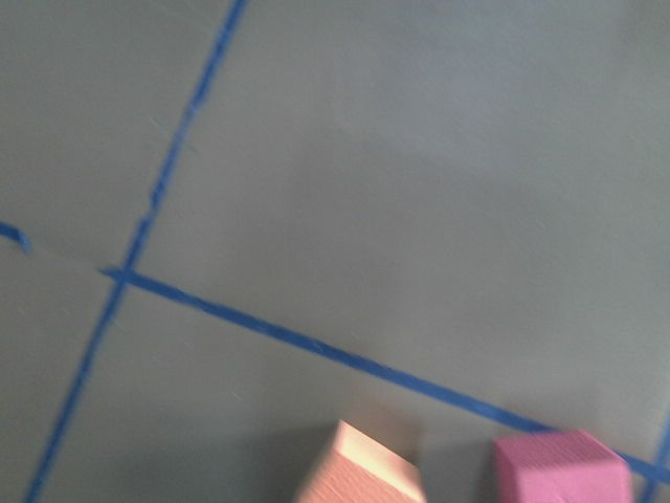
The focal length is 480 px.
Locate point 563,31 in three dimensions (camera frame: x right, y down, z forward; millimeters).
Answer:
(162, -156, 345)

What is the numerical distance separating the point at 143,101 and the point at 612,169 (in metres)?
0.344

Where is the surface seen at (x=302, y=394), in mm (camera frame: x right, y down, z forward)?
(-24, 102, 343)

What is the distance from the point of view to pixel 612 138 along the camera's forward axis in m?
0.337

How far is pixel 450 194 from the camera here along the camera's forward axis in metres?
0.343

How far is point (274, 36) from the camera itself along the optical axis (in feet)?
1.186

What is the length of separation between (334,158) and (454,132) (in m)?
0.088

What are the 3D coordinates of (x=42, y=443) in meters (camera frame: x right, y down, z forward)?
(-0.217, 0.143, 0.355)

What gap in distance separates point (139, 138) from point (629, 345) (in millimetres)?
379

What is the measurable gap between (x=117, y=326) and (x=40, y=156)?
144mm

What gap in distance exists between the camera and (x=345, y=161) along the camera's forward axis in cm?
35.1

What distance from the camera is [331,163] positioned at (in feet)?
1.154

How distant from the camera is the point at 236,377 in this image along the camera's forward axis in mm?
348

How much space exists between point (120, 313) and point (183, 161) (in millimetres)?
122

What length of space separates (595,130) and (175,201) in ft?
1.001

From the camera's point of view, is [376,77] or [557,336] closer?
[557,336]

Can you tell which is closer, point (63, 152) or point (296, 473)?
point (296, 473)

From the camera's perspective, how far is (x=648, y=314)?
1.075 feet

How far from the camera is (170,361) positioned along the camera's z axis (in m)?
0.352

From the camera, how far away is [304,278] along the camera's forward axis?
348 mm
